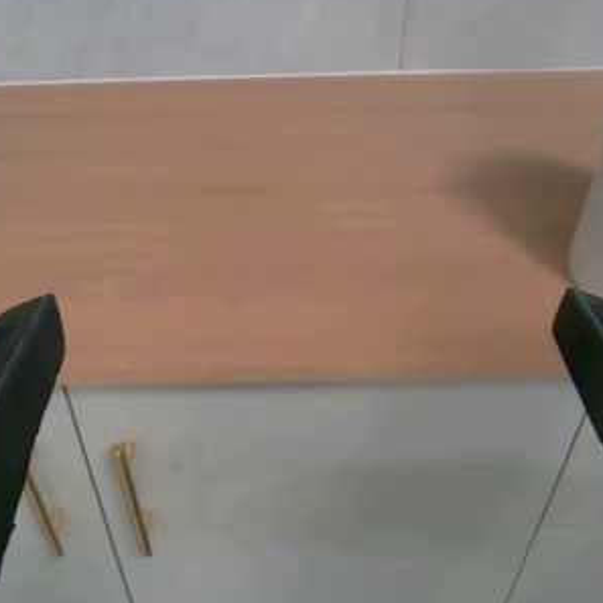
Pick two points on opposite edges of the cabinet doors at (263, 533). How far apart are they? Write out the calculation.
Physical span: about 41.2 cm
Edges: (107, 535), (533, 532)
Apparent span = sqrt((533 - 107)^2 + (535 - 532)^2) = 426 px
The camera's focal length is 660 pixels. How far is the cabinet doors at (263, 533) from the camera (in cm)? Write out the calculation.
Distance from the camera = focal length * physical span / apparent span = 660 * 41.2 / 426 = 63.8 cm
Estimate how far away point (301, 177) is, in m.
0.68
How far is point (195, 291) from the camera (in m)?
0.53
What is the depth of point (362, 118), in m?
0.80
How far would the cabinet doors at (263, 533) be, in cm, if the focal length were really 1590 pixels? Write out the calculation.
Distance from the camera = focal length * physical span / apparent span = 1590 * 41.2 / 426 = 153.8 cm
